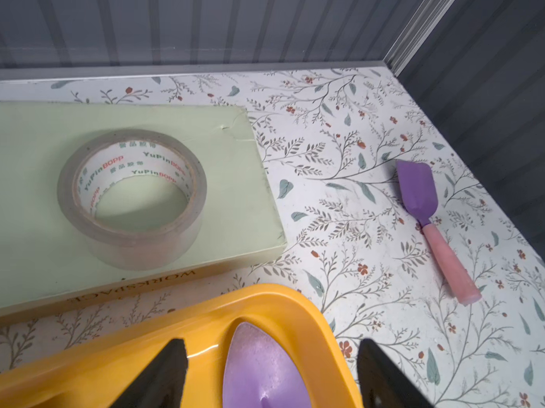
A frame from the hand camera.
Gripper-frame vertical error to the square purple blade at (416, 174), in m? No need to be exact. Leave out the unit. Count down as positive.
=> 0.05
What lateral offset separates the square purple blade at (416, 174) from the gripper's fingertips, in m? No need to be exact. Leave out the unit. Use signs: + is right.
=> 0.22
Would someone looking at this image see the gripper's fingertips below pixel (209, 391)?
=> no
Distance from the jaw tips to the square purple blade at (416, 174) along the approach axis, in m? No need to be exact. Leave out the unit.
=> 0.31
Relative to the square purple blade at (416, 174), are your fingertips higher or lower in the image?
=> lower
